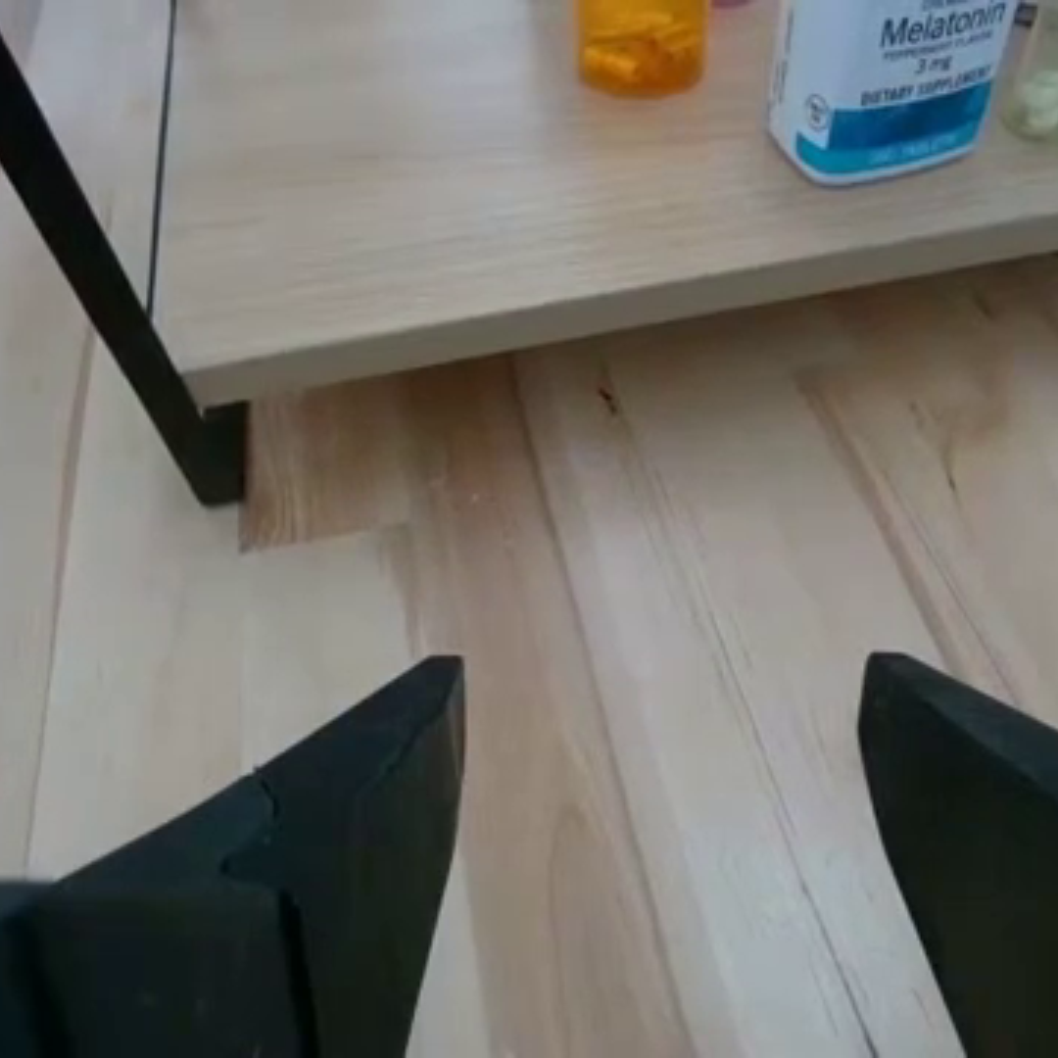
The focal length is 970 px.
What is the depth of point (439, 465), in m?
0.257
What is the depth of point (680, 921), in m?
0.185
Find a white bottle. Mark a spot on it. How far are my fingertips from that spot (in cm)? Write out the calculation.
Where the fingertips would meet: at (684, 697), depth ≈ 10.9 cm
White bottle: at (883, 72), depth ≈ 21.8 cm
Ahead = object depth - fingertip depth = 21.8 - 10.9 = 10.9 cm
Right of the fingertips ≈ 5.6 cm
Down from the fingertips ≈ -12.3 cm
Distance = sqrt(ahead^2 + right^2 + down^2) = sqrt(10.9^2 + 5.6^2 + (-12.3)^2) = 17.4 cm
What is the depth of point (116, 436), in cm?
26.7
